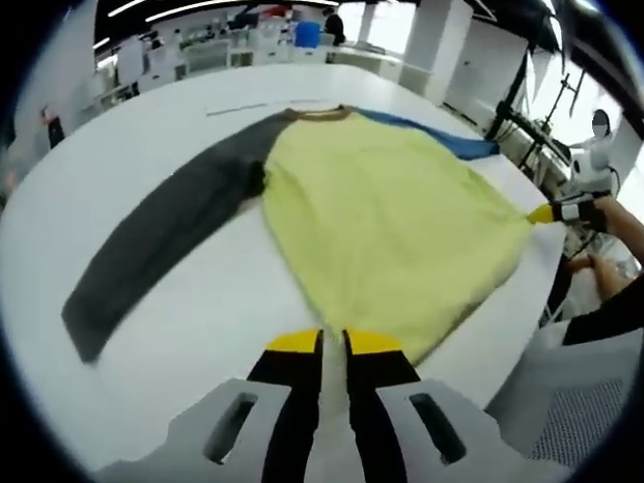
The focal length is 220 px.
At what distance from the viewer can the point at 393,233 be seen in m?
0.20

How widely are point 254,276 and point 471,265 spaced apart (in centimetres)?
20.1

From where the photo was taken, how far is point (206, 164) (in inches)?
9.43

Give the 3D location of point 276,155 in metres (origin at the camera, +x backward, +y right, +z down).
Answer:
(-0.256, -0.058, -0.106)

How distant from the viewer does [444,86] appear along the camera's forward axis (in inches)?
116.08

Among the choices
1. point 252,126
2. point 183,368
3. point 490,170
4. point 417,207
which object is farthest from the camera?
point 490,170

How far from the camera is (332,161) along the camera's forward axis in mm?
259

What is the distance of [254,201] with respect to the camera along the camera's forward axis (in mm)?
213

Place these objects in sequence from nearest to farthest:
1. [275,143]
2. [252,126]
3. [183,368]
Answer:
[183,368]
[275,143]
[252,126]

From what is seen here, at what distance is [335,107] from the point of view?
0.40 metres

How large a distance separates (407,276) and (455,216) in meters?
0.12

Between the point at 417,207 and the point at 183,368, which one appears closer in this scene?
the point at 183,368

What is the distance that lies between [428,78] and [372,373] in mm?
4347

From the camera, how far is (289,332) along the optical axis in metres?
0.14

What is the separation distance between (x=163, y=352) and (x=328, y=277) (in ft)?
0.47

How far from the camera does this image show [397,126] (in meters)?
0.37

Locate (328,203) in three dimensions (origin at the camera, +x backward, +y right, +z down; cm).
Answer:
(-20.9, 0.6, -3.6)

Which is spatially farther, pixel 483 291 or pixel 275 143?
pixel 275 143

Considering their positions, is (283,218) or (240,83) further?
(240,83)

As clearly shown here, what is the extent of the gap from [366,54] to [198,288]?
3.20m

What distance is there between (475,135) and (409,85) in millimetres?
3805

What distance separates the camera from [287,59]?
1.64 meters

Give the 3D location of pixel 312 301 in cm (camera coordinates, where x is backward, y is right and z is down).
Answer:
(-15.8, -0.7, 4.4)
